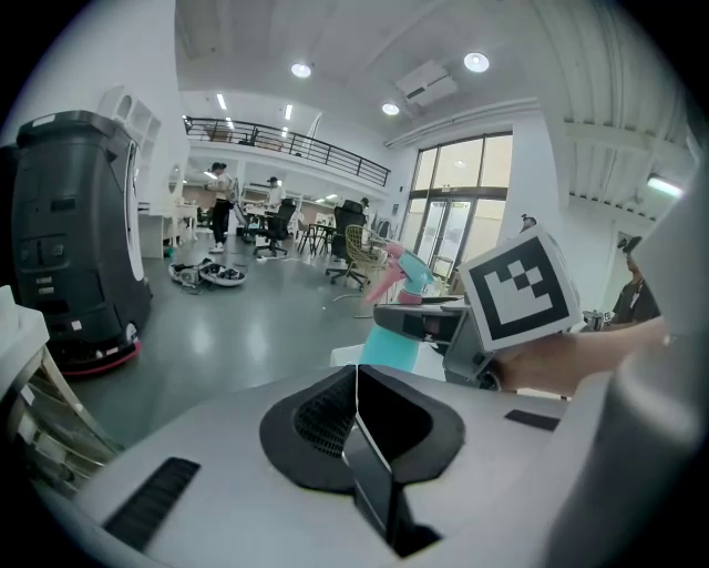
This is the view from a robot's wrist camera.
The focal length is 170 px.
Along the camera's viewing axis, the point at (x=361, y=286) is 86.9 in out.
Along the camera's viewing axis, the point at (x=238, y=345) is 31.6 in out.
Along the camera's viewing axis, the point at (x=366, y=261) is 67.5 in out.
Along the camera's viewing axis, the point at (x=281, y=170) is 173.1 in out.
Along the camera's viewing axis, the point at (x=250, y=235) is 144.7 in out.
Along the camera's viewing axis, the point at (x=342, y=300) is 68.3 in out.
